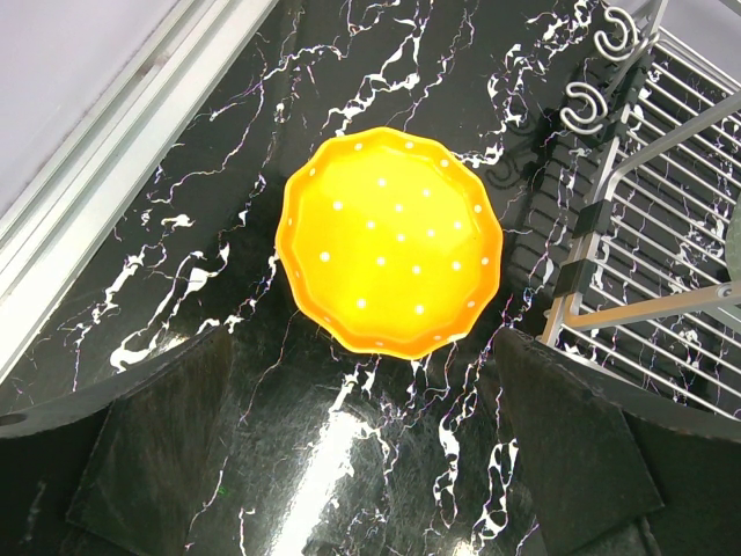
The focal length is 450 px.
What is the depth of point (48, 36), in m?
0.310
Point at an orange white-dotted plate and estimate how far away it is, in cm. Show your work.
Pixel: (391, 238)
Edges: (302, 168), (476, 317)
Size in the image = √((476 − 302)² + (317 − 168)²) = 229 px
Physical size ≈ 18.9 cm
Depth = focal length × physical size / size in the image = 450 × 18.9 / 229 = 37.1 cm
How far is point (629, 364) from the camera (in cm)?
43.5
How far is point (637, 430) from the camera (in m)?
0.072
